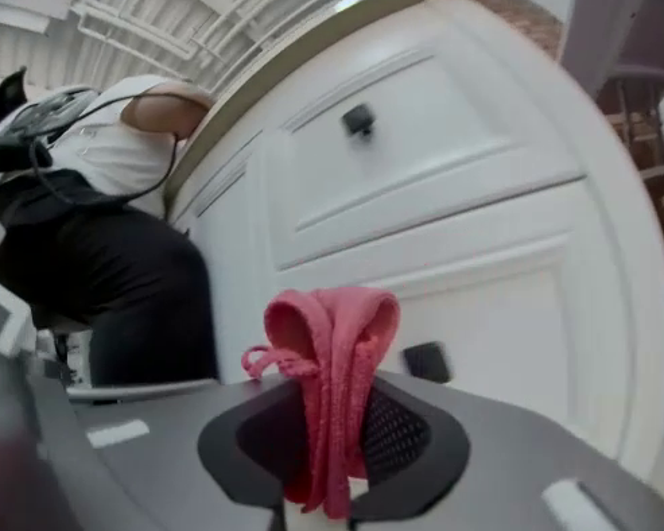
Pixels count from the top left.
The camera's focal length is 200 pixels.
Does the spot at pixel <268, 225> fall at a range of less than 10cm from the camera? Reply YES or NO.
NO
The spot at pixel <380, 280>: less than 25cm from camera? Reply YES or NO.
YES
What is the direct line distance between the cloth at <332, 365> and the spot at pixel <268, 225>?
19.2cm
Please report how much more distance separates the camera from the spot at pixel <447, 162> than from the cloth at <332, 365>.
5.4cm
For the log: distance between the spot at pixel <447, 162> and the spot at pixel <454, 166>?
0.7cm
